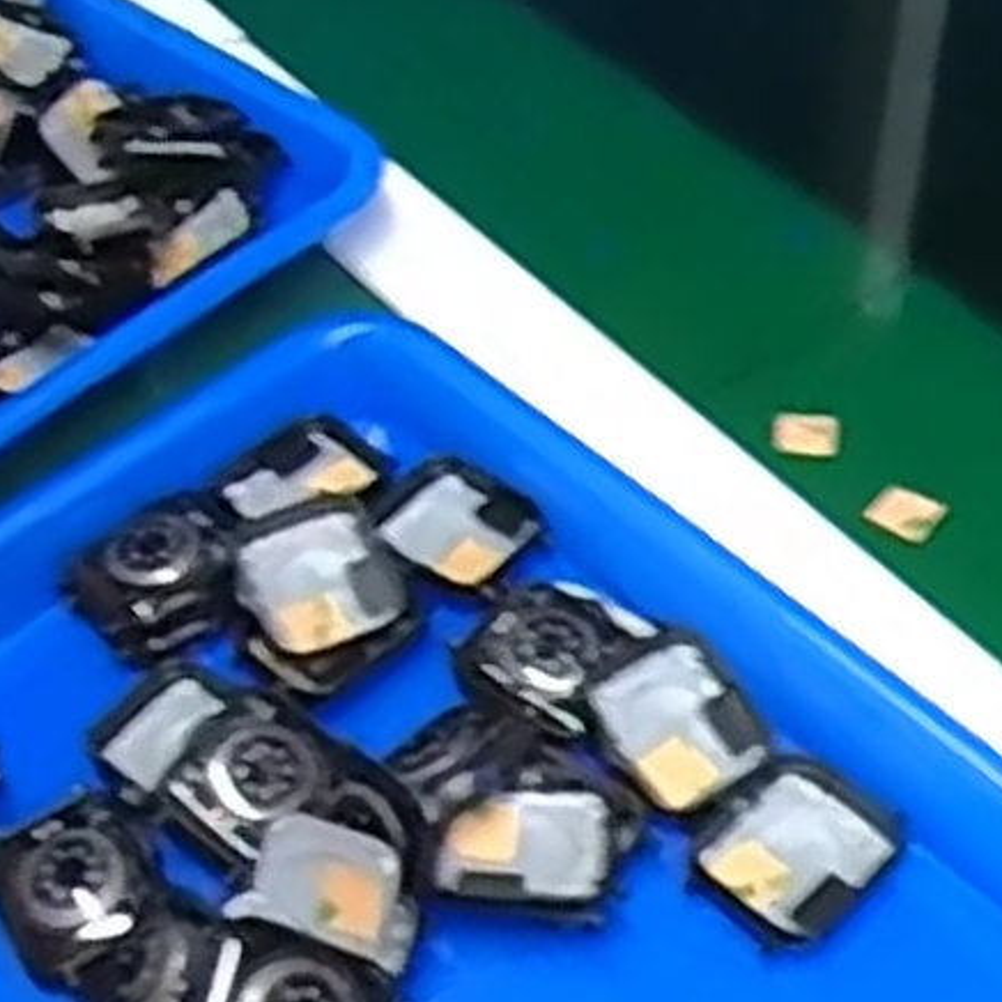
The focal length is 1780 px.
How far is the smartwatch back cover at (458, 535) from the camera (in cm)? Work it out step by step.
Endpoints: (405, 479), (509, 569)
Physical span ≈ 3.8 cm
Span in pixels = sqrt((509 - 405)^2 + (569 - 479)^2) = 138 px
Distance from the camera = focal length * physical span / span in pixels = 1780 * 3.8 / 138 = 49.0 cm
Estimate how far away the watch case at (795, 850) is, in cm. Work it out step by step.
Endpoints: (852, 785), (738, 916)
Physical span ≈ 4.1 cm
Span in pixels = sqrt((852 - 738)^2 + (916 - 785)^2) = 174 px
Distance from the camera = focal length * physical span / span in pixels = 1780 * 4.1 / 174 = 41.9 cm
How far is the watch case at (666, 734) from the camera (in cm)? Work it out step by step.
Endpoints: (623, 657), (728, 792)
Physical span ≈ 4.2 cm
Span in pixels = sqrt((728 - 623)^2 + (792 - 657)^2) = 171 px
Distance from the camera = focal length * physical span / span in pixels = 1780 * 4.2 / 171 = 43.7 cm
